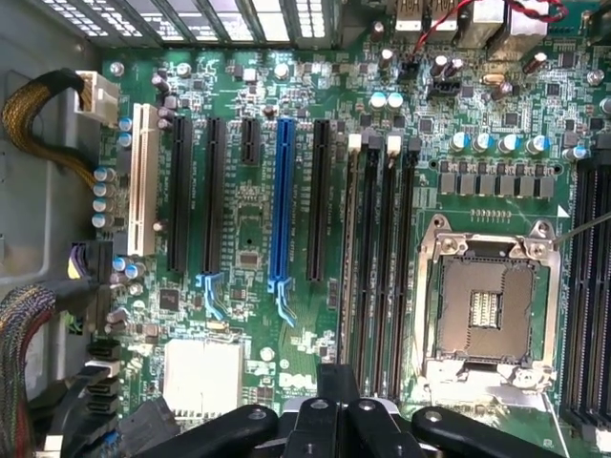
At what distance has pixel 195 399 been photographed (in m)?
0.217

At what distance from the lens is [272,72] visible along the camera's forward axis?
218 millimetres

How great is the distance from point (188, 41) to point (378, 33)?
108 mm

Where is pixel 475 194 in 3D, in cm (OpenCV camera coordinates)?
(9.5, -2.2, 20.8)

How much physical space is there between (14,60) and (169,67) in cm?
7.5

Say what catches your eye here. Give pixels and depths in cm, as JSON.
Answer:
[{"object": "bare CPU socket", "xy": [486, 305], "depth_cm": 20.9}]

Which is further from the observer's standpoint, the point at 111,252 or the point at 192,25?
the point at 111,252

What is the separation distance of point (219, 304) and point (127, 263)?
60 millimetres

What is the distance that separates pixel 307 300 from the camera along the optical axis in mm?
220

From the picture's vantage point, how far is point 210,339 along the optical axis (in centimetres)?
22.2

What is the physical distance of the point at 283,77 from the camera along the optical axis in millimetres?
217

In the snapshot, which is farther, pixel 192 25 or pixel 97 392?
pixel 97 392

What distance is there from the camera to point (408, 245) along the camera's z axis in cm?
21.1

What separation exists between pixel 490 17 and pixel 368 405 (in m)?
0.185

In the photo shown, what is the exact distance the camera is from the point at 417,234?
0.213 metres

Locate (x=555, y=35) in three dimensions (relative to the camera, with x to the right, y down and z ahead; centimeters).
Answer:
(13.6, -10.8, 20.2)

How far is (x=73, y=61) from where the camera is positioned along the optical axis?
0.700ft
